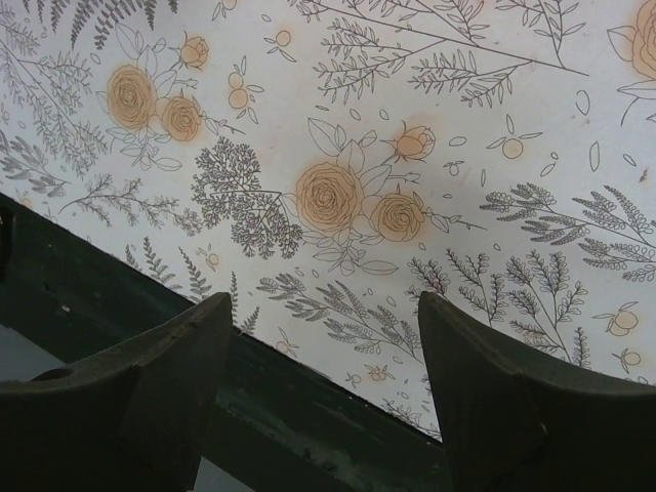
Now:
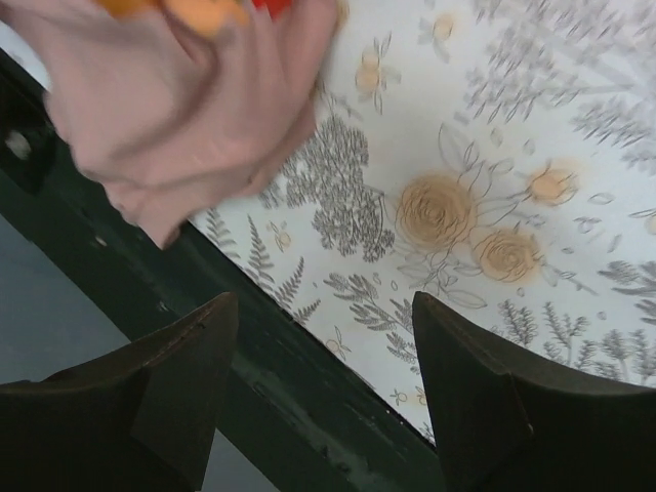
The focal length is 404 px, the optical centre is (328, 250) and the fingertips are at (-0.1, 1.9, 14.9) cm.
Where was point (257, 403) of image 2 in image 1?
[235, 423]
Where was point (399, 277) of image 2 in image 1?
[317, 264]
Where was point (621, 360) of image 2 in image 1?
[528, 283]
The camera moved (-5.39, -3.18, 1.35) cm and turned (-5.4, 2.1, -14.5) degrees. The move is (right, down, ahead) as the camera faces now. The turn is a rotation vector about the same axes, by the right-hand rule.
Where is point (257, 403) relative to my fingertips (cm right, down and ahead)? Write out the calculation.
Match in image 1: (235, 423)
Lens distortion: small
Without the rotation = (235, 423) rotated by (5.4, -2.1, 14.5) degrees = (188, 352)
Shift in x = 188 - 257 = -69 px
Pixels from centre = 188 - 328 = -140 px
Depth = (focal length * move right - pixels from centre * move ahead) / shift = (404 * (-5.39) - (-140) * 1.35) / (-69) = (-2177.56 - (-189)) / (-69) = -1988.56 / (-69) = 28.8 cm
Right of the camera = (x - centre x) * depth / focal length = (257 - 328) * 28.8 / 404 = -5.1 cm
Down from the camera = (y - centre y) * depth / focal length = (403 - 250) * 28.8 / 404 = 10.9 cm
Offset = (right, down, depth) - fingertips = (-5.1, 10.9, 28.8) - (-0.1, 1.9, 14.9) = (-5.0, 9.0, 13.9) cm
Between the fingers? no
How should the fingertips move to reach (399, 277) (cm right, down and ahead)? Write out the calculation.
Match in image 1: (317, 264)
Lens distortion: small
Without the rotation = (317, 264) rotated by (5.4, -2.1, 14.5) degrees = (304, 221)
Shift in x = 304 - 399 = -95 px
Pixels from centre = 304 - 328 = -24 px
Depth = (focal length * move right - pixels from centre * move ahead) / shift = (404 * (-5.39) - (-24) * 1.35) / (-95) = (-2177.56 - (-32.4)) / (-95) = -2145.16 / (-95) = 22.6 cm
Right of the camera = (x - centre x) * depth / focal length = (399 - 328) * 22.6 / 404 = 4.0 cm
Down from the camera = (y - centre y) * depth / focal length = (277 - 250) * 22.6 / 404 = 1.5 cm
Offset = (right, down, depth) - fingertips = (4.0, 1.5, 22.6) - (-0.1, 1.9, 14.9) = (4.1, -0.4, 7.7) cm
Between the fingers? no
